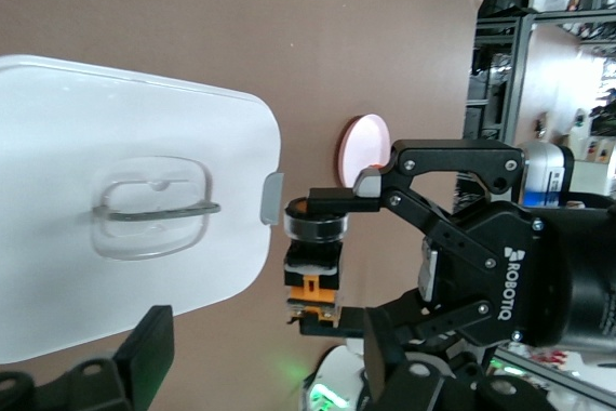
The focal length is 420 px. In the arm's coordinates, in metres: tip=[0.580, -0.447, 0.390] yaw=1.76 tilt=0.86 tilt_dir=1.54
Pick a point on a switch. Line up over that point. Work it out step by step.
Switch: at (312, 267)
Where the gripper would land: (46, 213)
Error right in the picture ~ 0.047 m
Error up in the picture ~ 0.007 m, after correcting for the viewing angle (in raw pixels, the point is below the landing spot)
Picture right, in the arm's axes = (cos(yaw), sin(yaw)) = (cos(1.76), sin(1.76)) = (-0.188, 0.982)
Picture up, in the arm's axes = (-sin(yaw), cos(yaw)) = (-0.982, -0.188)
Move = error right * picture right + error up * picture up = 0.047 * (-0.188, 0.982) + 0.007 * (-0.982, -0.188) = (-0.016, 0.045) m
New position = tip + move = (0.580, -0.447) + (-0.016, 0.045) = (0.564, -0.402) m
Distance to move = sqrt((-0.016)**2 + 0.045**2) = 0.048 m
Lined up before the move (within 0.02 m)? 0.048 >= 0.02, so no
